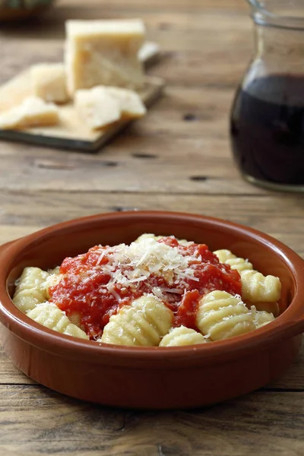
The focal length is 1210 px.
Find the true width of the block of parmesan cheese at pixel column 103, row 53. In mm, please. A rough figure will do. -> roughly 68 mm
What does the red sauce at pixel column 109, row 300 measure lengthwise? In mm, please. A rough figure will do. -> Probably 102 mm.
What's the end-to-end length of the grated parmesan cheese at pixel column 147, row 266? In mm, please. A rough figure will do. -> Roughly 52 mm.
